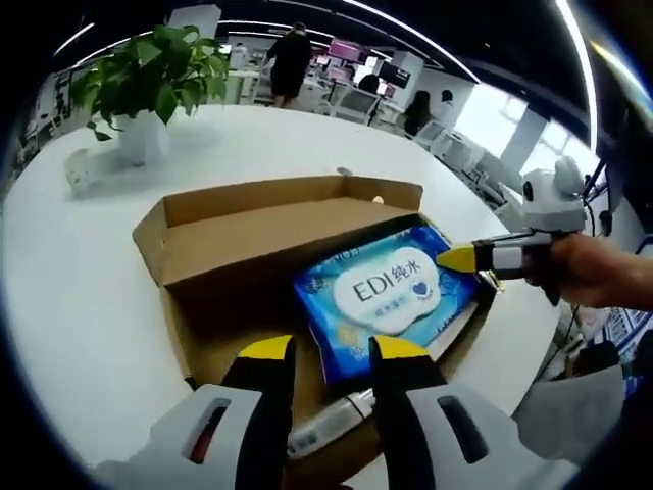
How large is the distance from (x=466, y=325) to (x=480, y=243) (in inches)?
3.65

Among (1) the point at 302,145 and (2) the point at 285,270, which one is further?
(1) the point at 302,145

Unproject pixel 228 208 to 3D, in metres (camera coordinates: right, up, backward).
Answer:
(-0.143, 0.046, -0.262)

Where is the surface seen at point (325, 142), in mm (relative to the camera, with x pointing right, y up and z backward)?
(-27, 308, -612)

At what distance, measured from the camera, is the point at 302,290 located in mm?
168

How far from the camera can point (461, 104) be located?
13.817 feet

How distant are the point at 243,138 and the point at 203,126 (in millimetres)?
179

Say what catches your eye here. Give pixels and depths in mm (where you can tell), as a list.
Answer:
- open cardboard shoe box (184, 306): 128 mm
- potted plant (148, 87)

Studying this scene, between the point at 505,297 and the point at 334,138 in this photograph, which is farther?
the point at 334,138

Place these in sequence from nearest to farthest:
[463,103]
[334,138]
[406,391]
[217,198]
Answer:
1. [406,391]
2. [217,198]
3. [334,138]
4. [463,103]

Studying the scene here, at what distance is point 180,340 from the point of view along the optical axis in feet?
0.300

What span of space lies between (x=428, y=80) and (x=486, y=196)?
4472 millimetres

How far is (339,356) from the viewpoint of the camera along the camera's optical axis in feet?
0.448

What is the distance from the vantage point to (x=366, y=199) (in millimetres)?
345

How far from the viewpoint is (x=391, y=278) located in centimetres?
18.8

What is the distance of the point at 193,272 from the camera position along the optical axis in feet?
0.402

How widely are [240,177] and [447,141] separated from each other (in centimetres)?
509.7

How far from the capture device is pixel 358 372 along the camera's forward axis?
0.131 m
